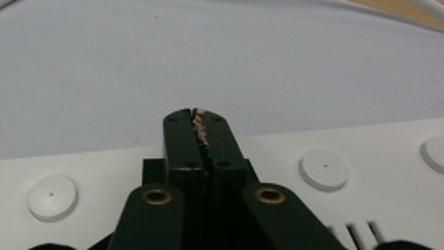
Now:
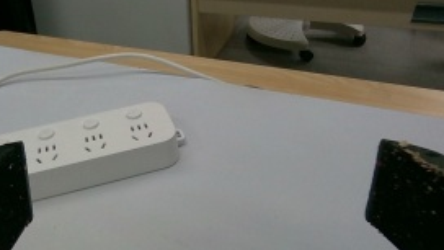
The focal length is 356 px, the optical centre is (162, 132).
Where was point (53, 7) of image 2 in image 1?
out of view
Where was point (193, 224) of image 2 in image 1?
out of view
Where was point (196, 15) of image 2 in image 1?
out of view
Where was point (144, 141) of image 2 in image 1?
out of view
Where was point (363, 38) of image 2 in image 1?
out of view
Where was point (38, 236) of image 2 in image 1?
out of view
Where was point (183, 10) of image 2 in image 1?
out of view
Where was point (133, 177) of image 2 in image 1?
out of view
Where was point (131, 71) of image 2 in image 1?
out of view
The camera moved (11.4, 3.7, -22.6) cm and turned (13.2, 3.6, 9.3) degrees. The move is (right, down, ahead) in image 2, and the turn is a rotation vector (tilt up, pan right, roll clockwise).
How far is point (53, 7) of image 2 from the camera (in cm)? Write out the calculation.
Match in image 1: out of view, so can't triangulate
Depth ≈ 174.8 cm
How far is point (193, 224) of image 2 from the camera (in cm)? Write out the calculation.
Match in image 1: out of view, so can't triangulate
Depth ≈ 26.9 cm
